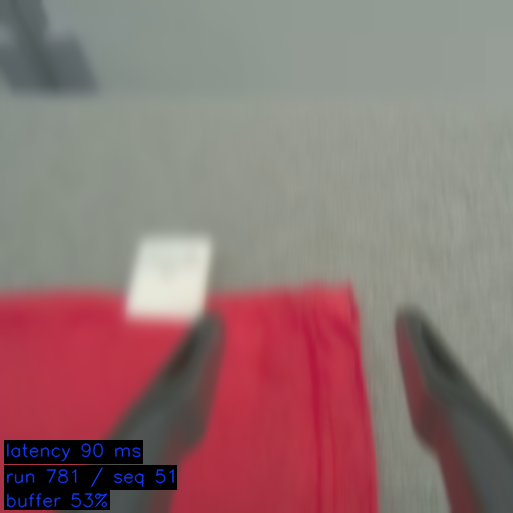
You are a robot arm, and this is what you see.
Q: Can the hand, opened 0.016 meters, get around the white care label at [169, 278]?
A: no
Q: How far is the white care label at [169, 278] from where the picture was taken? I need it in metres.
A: approximately 0.152 meters
